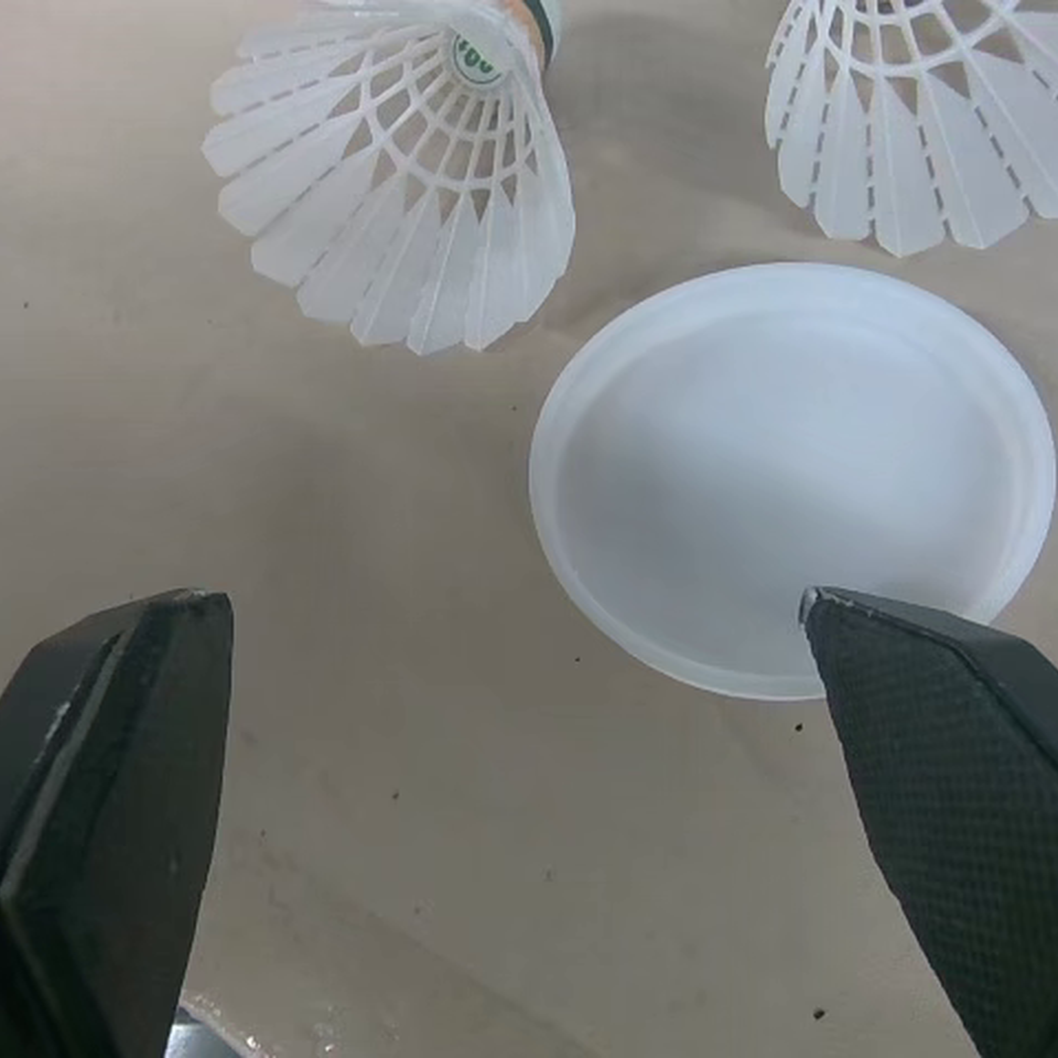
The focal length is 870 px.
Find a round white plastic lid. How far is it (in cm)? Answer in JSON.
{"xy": [779, 430], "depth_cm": 14.1}
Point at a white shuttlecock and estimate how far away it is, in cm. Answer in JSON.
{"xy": [922, 115], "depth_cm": 15.3}
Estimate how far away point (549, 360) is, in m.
0.164
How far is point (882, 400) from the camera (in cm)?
13.8
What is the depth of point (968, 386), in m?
0.135
